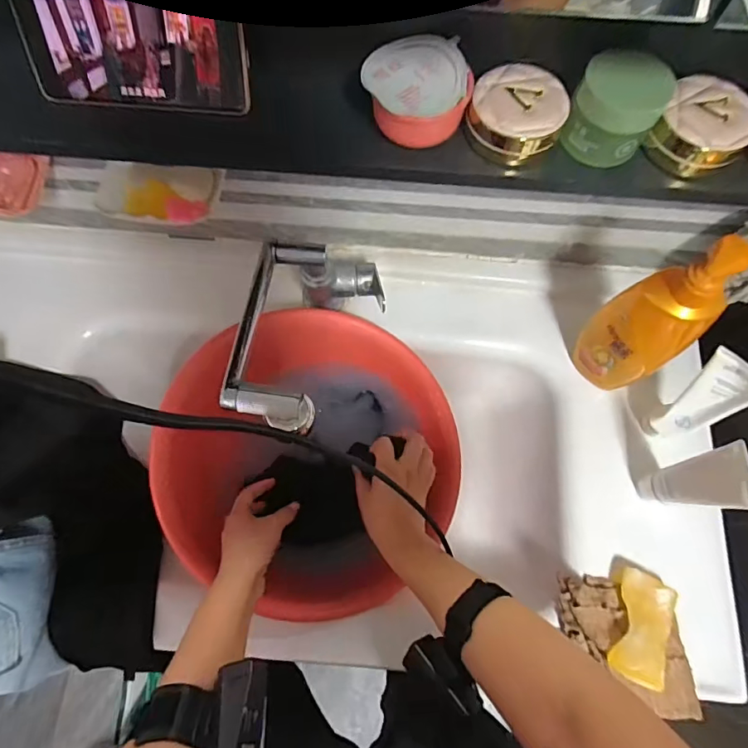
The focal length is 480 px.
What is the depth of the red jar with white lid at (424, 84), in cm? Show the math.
Edge pixels: (417, 35), (417, 148)
Actual span ≈ 8.5 cm
Span in pixels = 148 − 35 = 113 px
Distance = focal length × actual span / span in pixels = 480 × 8.5 / 113 = 36.1 cm
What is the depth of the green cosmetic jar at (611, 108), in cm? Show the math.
Edge pixels: (645, 53), (589, 166)
Actual span ≈ 9.3 cm
Span in pixels = √((645 − 589)² + (166 − 53)²) = 126 px
Distance = focal length × actual span / span in pixels = 480 × 9.3 / 126 = 35.4 cm
